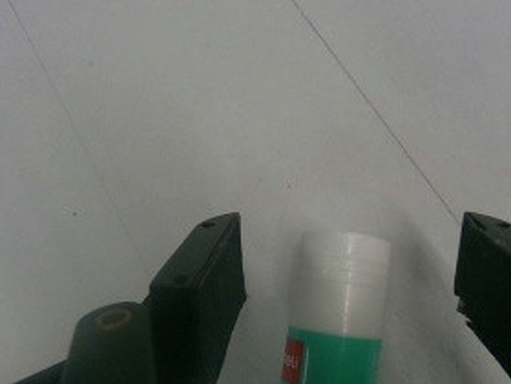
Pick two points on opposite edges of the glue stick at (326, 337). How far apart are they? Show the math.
True size ≈ 2.3 cm
Opposite edges: (289, 333), (380, 343)
Size in the image = √((380 - 289)² + (343 - 333)²) = 92 px
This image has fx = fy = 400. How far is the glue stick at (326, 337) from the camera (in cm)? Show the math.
Depth = focal length × true size / size in the image = 400 × 2.3 / 92 = 10.0 cm
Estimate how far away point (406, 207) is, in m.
0.13
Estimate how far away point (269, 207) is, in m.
0.13
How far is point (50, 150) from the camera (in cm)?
13.8
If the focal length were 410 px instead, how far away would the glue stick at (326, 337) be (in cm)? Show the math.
Depth = focal length × true size / size in the image = 410 × 2.3 / 92 = 10.2 cm
